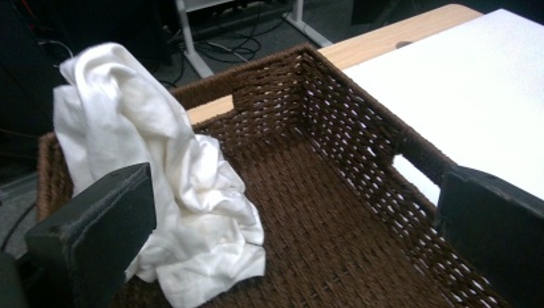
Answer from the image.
Input: Say the depth of point <238, 76>.
A. 461 mm
B. 285 mm
Output: B
Input: Say the depth of point <474, 98>.
A. 110 mm
B. 445 mm
C. 221 mm
D. 893 mm
Output: B
Input: Say the depth of point <345, 24>.
A. 1130 mm
B. 1939 mm
Output: B
Input: Say the depth of point <259, 19>.
A. 1979 mm
B. 3110 mm
Output: A
Input: Say the depth of point <19, 232>.
A. 555 mm
B. 293 mm
C. 155 mm
D. 1050 mm
Output: D
